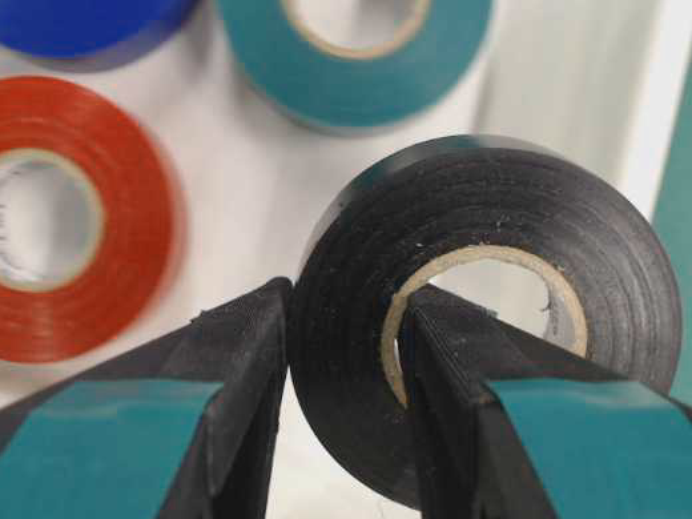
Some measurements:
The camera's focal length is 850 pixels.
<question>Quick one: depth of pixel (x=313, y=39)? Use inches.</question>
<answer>8.3</answer>
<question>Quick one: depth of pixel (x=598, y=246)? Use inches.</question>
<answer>5.4</answer>
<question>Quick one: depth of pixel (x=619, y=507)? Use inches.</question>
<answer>2.8</answer>
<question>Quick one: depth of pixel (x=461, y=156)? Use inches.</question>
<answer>5.3</answer>
